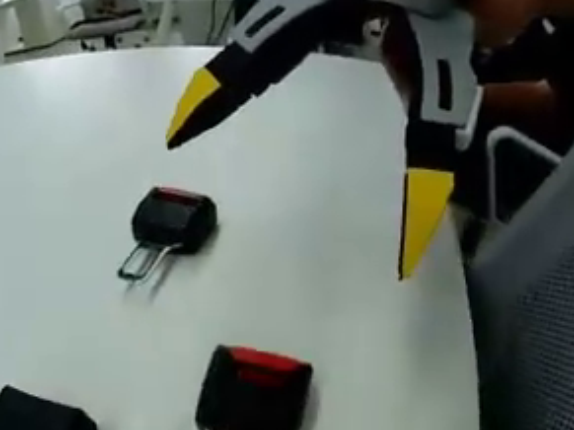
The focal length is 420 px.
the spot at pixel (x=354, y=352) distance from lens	8.8 in
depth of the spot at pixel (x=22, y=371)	7.3 in
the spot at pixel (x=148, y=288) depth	9.6 in
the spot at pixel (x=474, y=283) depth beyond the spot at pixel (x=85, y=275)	1.5 in
